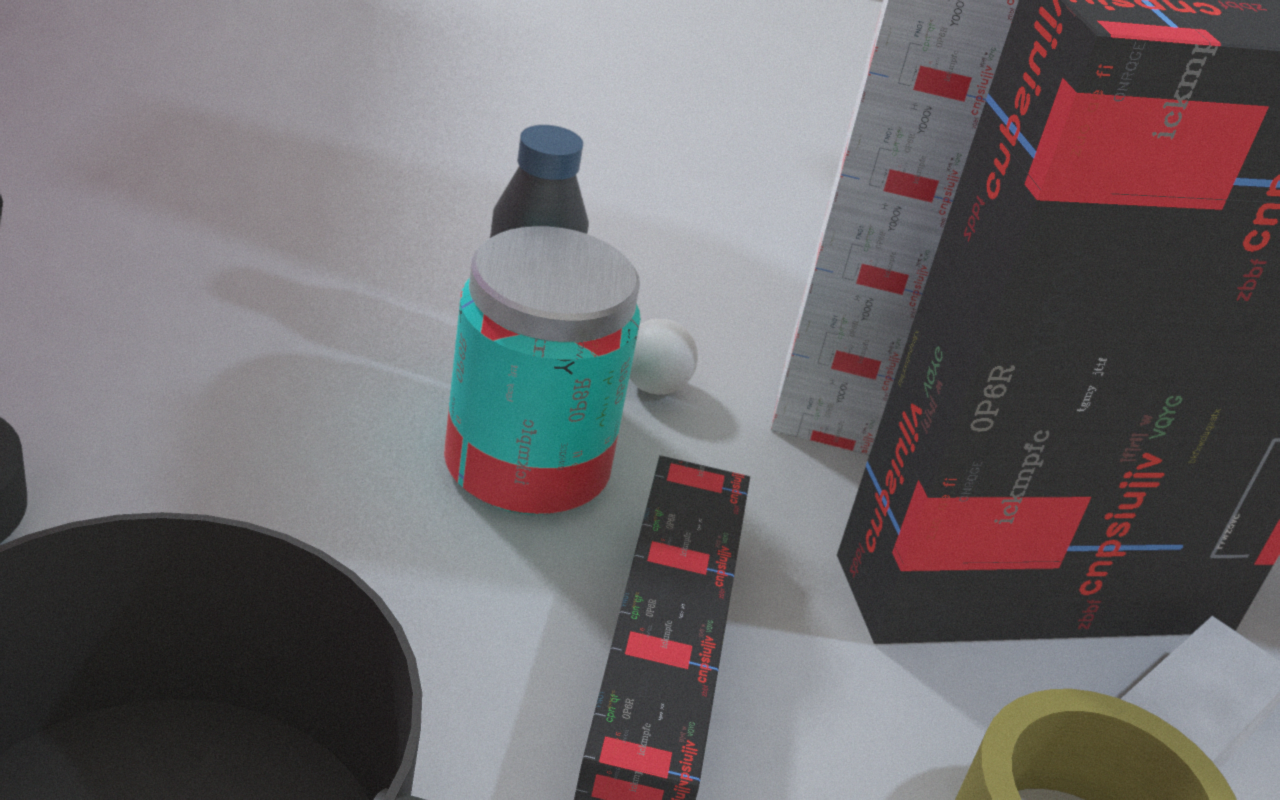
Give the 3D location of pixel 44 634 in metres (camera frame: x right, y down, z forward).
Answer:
(-0.210, 0.083, 0.514)

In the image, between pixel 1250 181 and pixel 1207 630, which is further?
pixel 1207 630

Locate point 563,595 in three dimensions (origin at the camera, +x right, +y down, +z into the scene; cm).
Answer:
(-3.4, 8.6, 64.3)

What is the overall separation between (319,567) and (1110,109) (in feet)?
1.03

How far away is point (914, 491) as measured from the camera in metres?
0.61

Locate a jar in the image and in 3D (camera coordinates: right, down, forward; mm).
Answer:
[541, 369], at (-42, -13, 624)

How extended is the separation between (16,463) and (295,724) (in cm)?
16.9

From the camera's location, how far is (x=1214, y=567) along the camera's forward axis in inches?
26.01

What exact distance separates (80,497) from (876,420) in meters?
0.38

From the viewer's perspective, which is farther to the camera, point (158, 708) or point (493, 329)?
point (493, 329)

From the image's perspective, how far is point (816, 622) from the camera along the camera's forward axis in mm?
655

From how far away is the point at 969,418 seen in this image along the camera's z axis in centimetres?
57.4

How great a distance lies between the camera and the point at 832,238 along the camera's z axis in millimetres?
693

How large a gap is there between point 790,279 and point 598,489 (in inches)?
10.18

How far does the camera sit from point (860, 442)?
756 millimetres

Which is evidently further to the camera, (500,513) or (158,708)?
(500,513)

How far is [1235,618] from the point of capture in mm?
687

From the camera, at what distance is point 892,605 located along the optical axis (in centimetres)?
63.5
